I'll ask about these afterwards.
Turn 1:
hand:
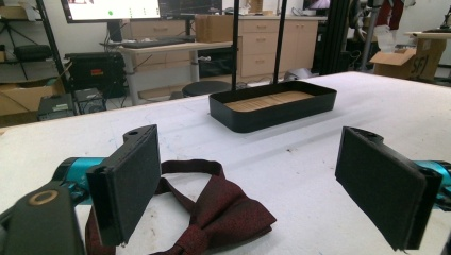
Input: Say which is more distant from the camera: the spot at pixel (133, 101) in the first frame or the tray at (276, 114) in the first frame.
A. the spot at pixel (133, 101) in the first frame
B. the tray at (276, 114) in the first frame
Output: A
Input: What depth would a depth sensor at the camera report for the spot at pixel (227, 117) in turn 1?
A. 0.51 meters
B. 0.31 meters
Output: B
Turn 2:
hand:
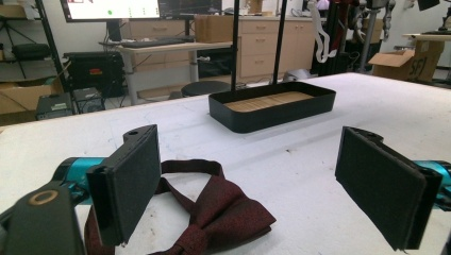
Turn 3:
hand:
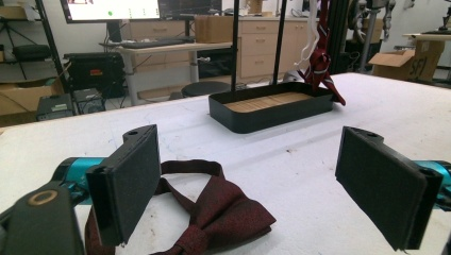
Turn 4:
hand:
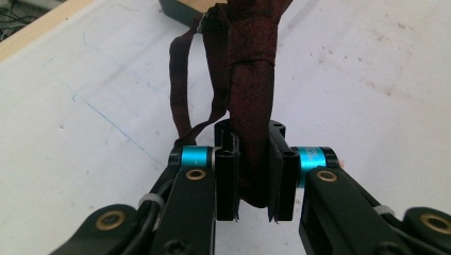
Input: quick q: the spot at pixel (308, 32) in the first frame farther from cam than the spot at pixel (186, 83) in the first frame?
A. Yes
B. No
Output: A
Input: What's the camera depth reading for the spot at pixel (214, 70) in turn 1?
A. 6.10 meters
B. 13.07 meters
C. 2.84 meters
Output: C
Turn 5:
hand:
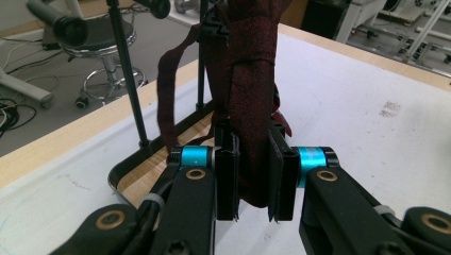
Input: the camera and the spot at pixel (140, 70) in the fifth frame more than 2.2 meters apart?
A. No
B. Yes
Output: A
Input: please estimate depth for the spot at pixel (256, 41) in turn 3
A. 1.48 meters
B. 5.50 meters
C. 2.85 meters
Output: C
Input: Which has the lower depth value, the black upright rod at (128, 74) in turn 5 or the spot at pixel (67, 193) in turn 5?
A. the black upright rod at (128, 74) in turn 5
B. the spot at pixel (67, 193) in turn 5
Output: A
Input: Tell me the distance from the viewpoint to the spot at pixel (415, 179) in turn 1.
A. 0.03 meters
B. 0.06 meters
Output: B
